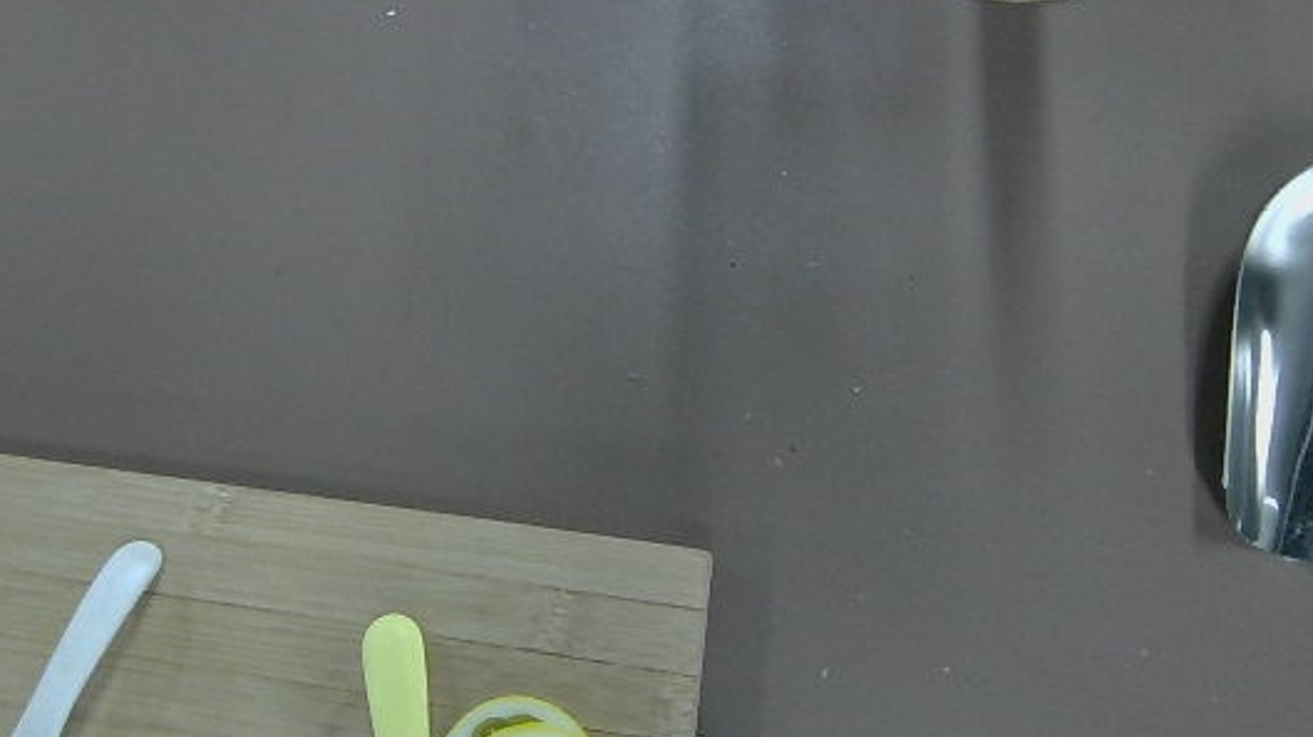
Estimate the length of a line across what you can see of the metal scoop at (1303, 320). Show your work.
Actual size ≈ 13.7 cm
Edges: (1303, 174), (1303, 559)
Size in pixels = 559 - 174 = 385 px
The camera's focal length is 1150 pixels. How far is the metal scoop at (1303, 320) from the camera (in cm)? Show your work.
Distance from the camera = focal length · actual size / size in pixels = 1150 · 13.7 / 385 = 40.9 cm
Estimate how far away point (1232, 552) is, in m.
0.414
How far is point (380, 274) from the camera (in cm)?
46.6
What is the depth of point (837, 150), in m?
0.467
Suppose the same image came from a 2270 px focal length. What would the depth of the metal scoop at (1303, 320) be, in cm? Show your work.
Distance from the camera = focal length · actual size / size in pixels = 2270 · 13.7 / 385 = 80.8 cm
